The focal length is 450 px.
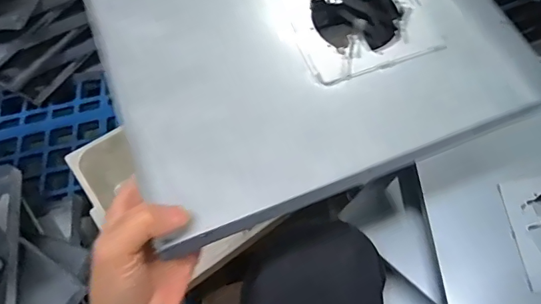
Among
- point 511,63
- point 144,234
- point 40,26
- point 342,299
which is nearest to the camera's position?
point 144,234

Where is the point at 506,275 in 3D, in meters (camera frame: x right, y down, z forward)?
(0.269, 0.140, 0.478)

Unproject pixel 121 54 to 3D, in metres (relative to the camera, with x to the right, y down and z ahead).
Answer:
(-0.125, -0.085, 0.404)

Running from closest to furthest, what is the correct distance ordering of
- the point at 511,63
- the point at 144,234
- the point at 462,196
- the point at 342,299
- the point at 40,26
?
the point at 144,234 < the point at 511,63 < the point at 342,299 < the point at 462,196 < the point at 40,26

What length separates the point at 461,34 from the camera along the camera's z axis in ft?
1.30

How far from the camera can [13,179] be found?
25.44 inches

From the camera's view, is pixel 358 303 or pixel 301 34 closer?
pixel 301 34

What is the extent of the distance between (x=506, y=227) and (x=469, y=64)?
0.700ft

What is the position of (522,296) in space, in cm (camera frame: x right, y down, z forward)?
(27.7, 15.9, 46.0)

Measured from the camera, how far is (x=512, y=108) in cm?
37.4

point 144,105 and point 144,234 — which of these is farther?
point 144,105

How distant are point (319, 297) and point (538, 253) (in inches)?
9.83

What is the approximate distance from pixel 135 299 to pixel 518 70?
0.36m

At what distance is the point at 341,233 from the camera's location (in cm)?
48.2

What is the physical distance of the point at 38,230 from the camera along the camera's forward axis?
2.415 feet

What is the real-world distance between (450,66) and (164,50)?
266mm

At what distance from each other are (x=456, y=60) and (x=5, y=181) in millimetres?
578

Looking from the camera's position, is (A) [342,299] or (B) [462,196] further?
(B) [462,196]

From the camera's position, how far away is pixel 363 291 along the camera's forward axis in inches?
18.66

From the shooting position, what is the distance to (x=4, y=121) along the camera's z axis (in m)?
0.97

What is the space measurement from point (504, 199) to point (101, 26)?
1.520 feet

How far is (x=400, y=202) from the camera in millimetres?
554

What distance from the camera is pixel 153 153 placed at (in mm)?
365
